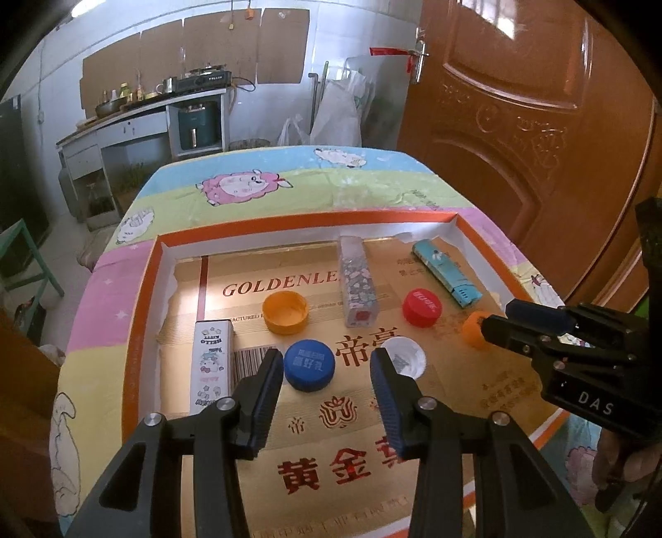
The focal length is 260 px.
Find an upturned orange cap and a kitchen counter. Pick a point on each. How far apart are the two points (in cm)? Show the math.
Upturned orange cap: at (285, 311), depth ≈ 16.2 cm
Kitchen counter: at (145, 111), depth ≈ 85.4 cm
Gap in the image plane ≈ 138.8 cm
Depth gap = 85.4 - 16.2 = 69.2 cm
Straight-line distance = √(gap in the image plane² + depth gap²) = √(138.8² + 69.2²) = 155.1 cm
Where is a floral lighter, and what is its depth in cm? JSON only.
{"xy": [356, 284], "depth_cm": 17.1}
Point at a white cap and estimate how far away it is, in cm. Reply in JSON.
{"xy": [408, 359], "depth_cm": 14.6}
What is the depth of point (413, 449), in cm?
6.4
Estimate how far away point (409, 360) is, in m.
0.145
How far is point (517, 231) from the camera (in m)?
0.490
